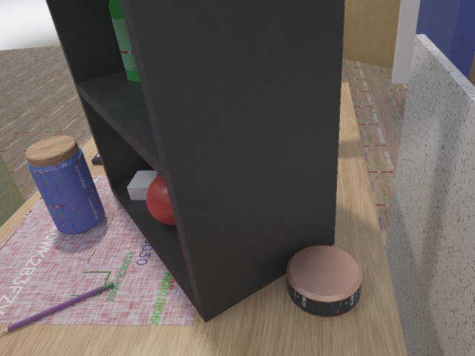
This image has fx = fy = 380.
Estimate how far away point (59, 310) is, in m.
0.474
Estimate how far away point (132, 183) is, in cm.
62.1
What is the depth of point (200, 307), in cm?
42.9
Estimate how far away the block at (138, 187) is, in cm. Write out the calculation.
True span ≈ 5.5 cm
Edges: (133, 199), (148, 171)
Apparent span = √((148 - 133)² + (199 - 171)²) = 32 px
Depth = focal length × true span / apparent span = 380 × 5.5 / 32 = 65.3 cm
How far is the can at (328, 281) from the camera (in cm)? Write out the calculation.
True span ≈ 8.1 cm
Edges: (287, 281), (361, 281)
Apparent span = 361 - 287 = 74 px
Depth = focal length × true span / apparent span = 380 × 8.1 / 74 = 41.6 cm
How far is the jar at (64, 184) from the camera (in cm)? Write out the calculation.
True span ≈ 15.0 cm
Edges: (47, 138), (82, 232)
Apparent span = √((82 - 47)² + (232 - 138)²) = 100 px
Depth = focal length × true span / apparent span = 380 × 15.0 / 100 = 57.0 cm
